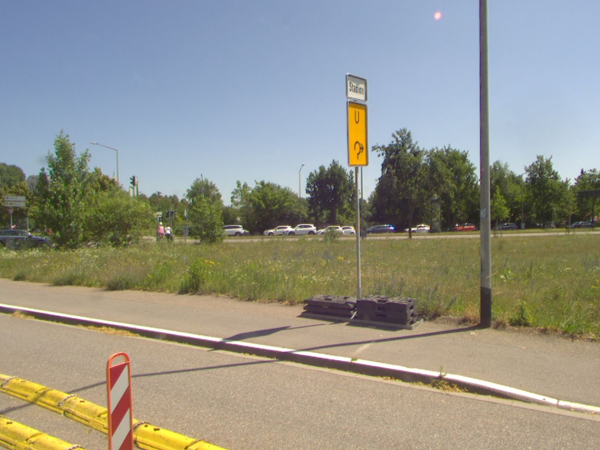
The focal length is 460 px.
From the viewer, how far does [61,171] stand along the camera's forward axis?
25822 millimetres

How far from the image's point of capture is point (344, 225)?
76.5 m

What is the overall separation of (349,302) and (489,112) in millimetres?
3297

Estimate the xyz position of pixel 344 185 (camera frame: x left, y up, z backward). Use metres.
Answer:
(-6.81, 5.65, -69.67)

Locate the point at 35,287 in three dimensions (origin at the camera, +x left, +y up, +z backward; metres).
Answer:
(6.51, -1.48, -11.85)

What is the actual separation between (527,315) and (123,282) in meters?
8.64

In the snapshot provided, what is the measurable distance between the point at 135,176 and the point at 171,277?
36.6 m

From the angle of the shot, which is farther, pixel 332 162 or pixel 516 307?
pixel 332 162

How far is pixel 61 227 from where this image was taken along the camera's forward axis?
25.6 meters

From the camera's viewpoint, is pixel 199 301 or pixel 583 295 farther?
pixel 199 301

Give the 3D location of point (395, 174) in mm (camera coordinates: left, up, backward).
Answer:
(-9267, 4730, -44520)

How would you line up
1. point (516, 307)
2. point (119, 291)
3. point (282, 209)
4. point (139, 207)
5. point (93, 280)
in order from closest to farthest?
point (516, 307)
point (119, 291)
point (93, 280)
point (139, 207)
point (282, 209)

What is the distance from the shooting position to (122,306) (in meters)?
8.77

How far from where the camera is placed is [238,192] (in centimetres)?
7186

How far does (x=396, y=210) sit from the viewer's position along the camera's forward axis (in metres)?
76.6

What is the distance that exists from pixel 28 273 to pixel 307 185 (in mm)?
58011

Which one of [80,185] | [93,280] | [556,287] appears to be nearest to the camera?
[556,287]

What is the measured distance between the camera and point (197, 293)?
32.3 feet

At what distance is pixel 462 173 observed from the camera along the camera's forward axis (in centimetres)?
7078

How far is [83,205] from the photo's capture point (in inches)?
1002

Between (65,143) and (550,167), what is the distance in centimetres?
7616

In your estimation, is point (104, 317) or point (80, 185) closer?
point (104, 317)

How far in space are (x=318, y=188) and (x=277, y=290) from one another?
62929 mm
